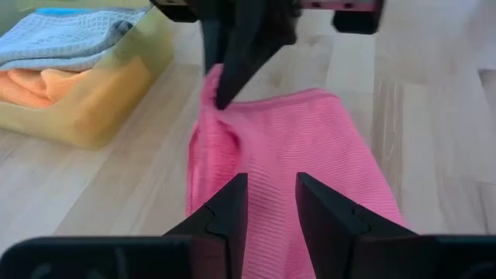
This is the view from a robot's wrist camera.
Operator: Would you need to subtract from the orange towel at (32, 88)'s x-coordinate to reach the centre's x?
Robot: no
Operator: If the centre marker had to be moved to sit on the grey towel at (56, 42), should the marker go right or left?
Robot: left
